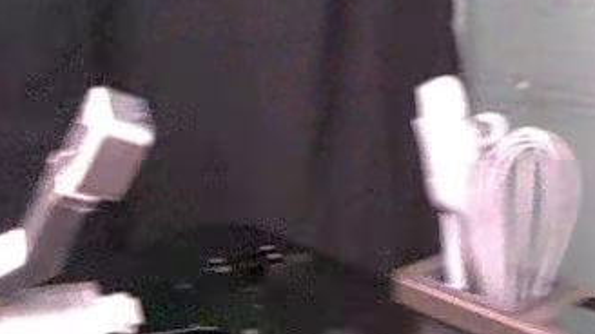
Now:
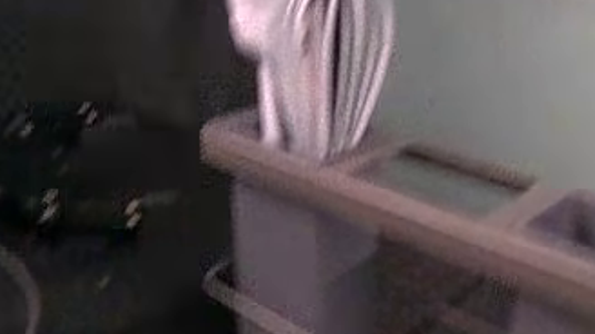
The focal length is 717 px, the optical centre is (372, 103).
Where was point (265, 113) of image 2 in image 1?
[451, 264]
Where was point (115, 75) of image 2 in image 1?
[257, 201]
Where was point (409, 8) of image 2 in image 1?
hidden
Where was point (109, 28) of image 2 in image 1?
[254, 158]
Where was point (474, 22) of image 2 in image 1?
out of view
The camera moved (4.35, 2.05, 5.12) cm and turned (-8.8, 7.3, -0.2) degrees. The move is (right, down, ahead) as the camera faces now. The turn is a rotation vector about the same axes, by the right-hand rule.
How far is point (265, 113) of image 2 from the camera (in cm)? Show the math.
Match in image 1: (451, 264)
Lens distortion: small
With the camera's turn undone = (451, 264) rotated by (8.8, -7.3, 0.2) degrees = (358, 151)
Disparity in x = 358 - 265 = 93 px
Pixels from centre = 358 - 372 = -14 px
Depth = (focal length * move right - pixels from centre * move ahead) / disparity = (717 * 4.35 - (-14) * 5.12) / 93 = (3118.95 - (-71.68)) / 93 = 3190.63 / 93 = 34.3 cm
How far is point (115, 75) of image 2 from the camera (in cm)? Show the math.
Match in image 1: (257, 201)
Lens distortion: small
With the camera's turn undone = (257, 201) rotated by (8.8, -7.3, 0.2) degrees = (162, 91)
Disparity in x = 162 - 115 = 47 px
Pixels from centre = 162 - 372 = -210 px
Depth = (focal length * move right - pixels from centre * move ahead) / disparity = (717 * 4.35 - (-210) * 5.12) / 47 = (3118.95 - (-1075.2)) / 47 = 4194.15 / 47 = 89.2 cm
